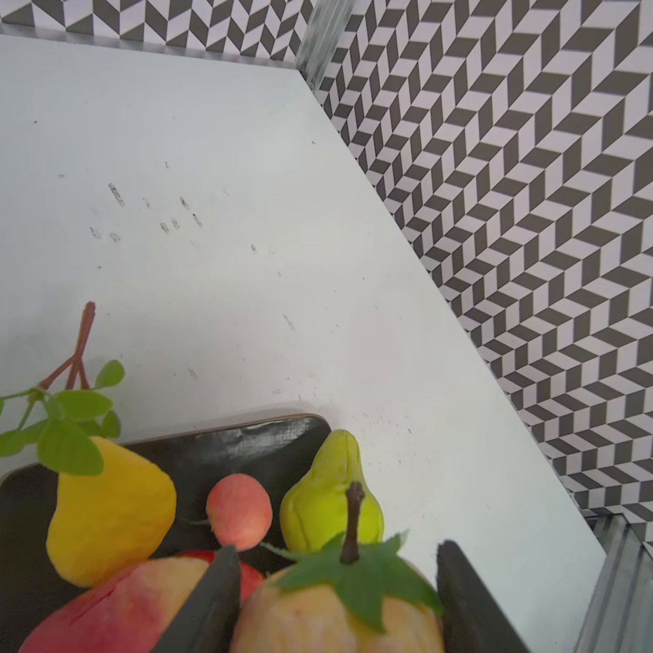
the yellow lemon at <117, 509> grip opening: 5.2 centimetres
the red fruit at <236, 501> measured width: 3.6 centimetres
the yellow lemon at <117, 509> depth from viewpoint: 17.2 centimetres
